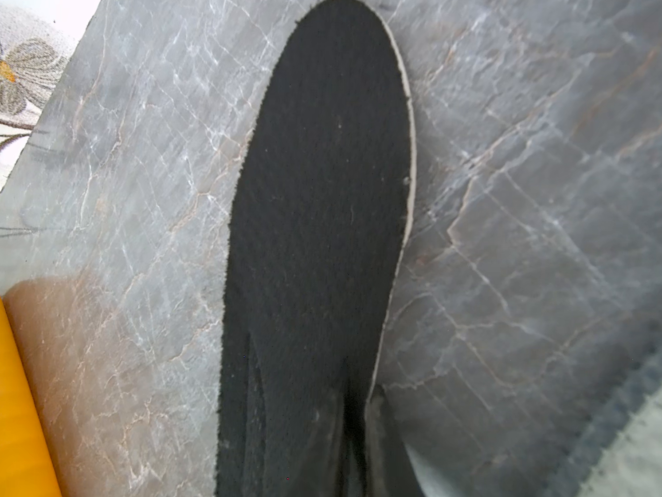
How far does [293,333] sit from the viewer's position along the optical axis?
111 mm

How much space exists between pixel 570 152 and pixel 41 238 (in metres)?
0.389

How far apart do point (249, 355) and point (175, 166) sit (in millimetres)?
105

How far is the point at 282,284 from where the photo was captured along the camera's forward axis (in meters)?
0.115

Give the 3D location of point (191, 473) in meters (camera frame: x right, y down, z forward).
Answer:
(-0.066, 0.100, 0.153)

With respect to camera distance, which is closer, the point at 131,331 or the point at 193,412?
the point at 193,412

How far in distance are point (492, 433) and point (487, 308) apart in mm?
30

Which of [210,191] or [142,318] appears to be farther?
[142,318]

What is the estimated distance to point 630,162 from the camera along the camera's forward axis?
0.062m

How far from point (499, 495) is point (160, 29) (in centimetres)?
25.4

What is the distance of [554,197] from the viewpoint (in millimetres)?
70

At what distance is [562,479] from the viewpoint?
6.9 cm

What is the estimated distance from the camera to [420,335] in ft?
0.293

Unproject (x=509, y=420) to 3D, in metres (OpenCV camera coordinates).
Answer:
(0.046, 0.041, 0.076)

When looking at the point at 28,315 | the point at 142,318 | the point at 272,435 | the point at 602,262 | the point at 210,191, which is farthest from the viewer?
the point at 28,315

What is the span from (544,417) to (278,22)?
0.521 feet

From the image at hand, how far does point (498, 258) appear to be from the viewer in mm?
77

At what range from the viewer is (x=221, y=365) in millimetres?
141

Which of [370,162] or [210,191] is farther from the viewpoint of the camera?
[210,191]

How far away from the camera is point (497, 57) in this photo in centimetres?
7.8

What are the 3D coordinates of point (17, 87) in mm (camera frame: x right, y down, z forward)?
(-306, -148, 313)

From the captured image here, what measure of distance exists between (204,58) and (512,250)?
0.166 meters

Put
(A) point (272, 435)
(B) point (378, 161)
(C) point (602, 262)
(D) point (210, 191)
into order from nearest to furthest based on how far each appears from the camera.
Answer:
(C) point (602, 262), (B) point (378, 161), (A) point (272, 435), (D) point (210, 191)
